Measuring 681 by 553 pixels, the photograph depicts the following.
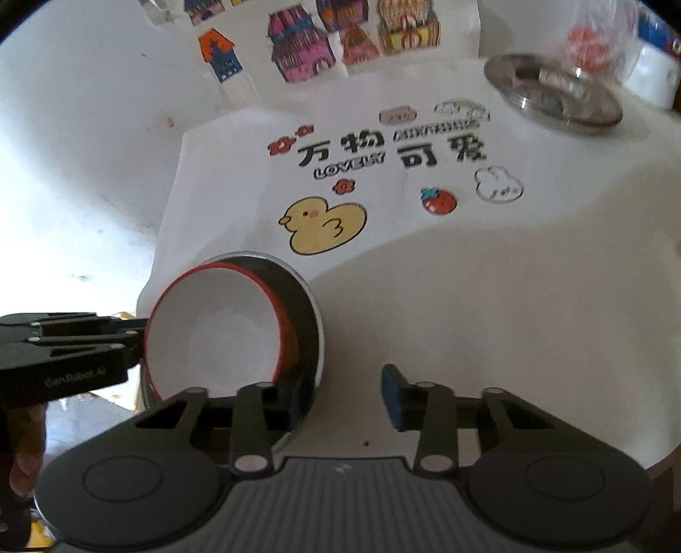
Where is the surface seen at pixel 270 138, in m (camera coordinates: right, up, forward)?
(-0.084, 0.179, 0.322)

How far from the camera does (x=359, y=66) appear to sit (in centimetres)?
34.3

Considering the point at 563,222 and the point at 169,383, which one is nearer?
the point at 169,383

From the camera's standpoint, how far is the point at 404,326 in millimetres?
196

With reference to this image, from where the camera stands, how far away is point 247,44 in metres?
0.29

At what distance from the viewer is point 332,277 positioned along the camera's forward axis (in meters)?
0.22

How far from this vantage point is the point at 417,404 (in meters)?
0.10

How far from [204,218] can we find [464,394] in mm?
277

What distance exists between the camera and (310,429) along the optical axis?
0.18 m

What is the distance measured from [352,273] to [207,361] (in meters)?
0.12

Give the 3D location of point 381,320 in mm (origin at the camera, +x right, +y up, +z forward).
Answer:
(24, -16, 201)

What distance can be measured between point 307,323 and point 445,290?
0.10 m

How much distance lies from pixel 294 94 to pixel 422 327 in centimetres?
35.1

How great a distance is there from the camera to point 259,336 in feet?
0.50

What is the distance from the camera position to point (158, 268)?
0.28 metres

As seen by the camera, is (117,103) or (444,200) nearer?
(444,200)

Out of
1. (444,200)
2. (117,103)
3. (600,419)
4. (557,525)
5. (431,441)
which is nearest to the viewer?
(557,525)

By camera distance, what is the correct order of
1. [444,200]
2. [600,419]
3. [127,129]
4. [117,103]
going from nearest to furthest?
[600,419]
[444,200]
[117,103]
[127,129]

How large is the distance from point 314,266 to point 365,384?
0.09 m

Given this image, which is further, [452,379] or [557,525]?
[452,379]

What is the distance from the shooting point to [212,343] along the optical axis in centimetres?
15.6

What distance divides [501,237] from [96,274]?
898 millimetres

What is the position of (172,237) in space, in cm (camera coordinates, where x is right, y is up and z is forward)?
(-18.0, 6.1, 29.2)
